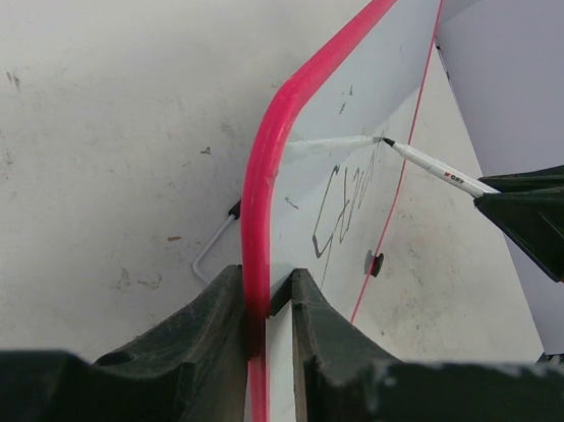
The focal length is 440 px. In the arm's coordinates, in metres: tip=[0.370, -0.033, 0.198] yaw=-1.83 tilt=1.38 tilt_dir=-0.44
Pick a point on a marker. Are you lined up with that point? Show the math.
Marker: pixel (433, 165)
Going straight down, the gripper lands at: (71, 340)
Gap right in the picture ≈ 0.140 m
Gap up in the picture ≈ 0.107 m
Picture right, in the arm's axes = (cos(yaw), sin(yaw)) = (cos(-1.83), sin(-1.83)) = (-0.256, -0.967)
Picture up, in the arm's axes = (-sin(yaw), cos(yaw)) = (0.967, -0.256)
Move = gap right × picture right + gap up × picture up = 0.140 × (-0.256, -0.967) + 0.107 × (0.967, -0.256) = (0.068, -0.163) m
Goal = tip + move = (0.370, -0.033) + (0.068, -0.163) = (0.438, -0.196) m
Distance to move = √(0.068² + (-0.163)²) = 0.177 m
Lined up (within 0.02 m)? 0.177 ≥ 0.02, so no
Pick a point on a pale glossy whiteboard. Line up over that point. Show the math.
Pale glossy whiteboard: pixel (322, 174)
Going straight down, the gripper lands at: (71, 340)
Gap right in the picture ≈ 0.005 m
Gap up in the picture ≈ 0.033 m
Picture right, in the arm's axes = (cos(yaw), sin(yaw)) = (cos(-1.83), sin(-1.83)) = (-0.256, -0.967)
Picture up, in the arm's axes = (-sin(yaw), cos(yaw)) = (0.967, -0.256)
Move = gap right × picture right + gap up × picture up = 0.005 × (-0.256, -0.967) + 0.033 × (0.967, -0.256) = (0.031, -0.013) m
Goal = tip + move = (0.370, -0.033) + (0.031, -0.013) = (0.401, -0.046) m
Distance to move = √(0.031² + (-0.013)²) = 0.034 m
Lined up before moving (within 0.02 m)? 0.034 ≥ 0.02, so no
